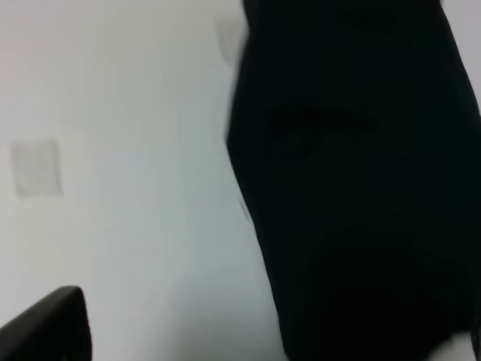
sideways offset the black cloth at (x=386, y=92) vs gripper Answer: 7.7 cm to the right
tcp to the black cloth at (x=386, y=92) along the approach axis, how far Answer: 21.2 cm
